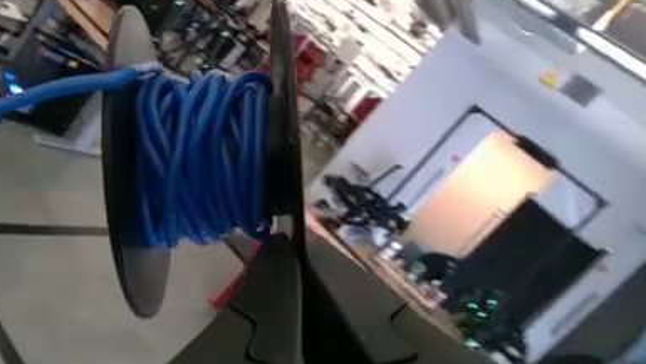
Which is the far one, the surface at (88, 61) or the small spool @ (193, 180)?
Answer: The surface at (88, 61)
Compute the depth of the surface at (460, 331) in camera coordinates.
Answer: About 294.9 cm
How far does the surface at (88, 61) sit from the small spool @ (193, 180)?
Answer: About 342.1 cm
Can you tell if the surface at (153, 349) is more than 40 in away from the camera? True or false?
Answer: True
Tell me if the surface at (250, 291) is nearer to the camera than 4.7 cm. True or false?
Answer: False
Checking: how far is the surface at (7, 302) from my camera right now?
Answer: About 189.7 cm
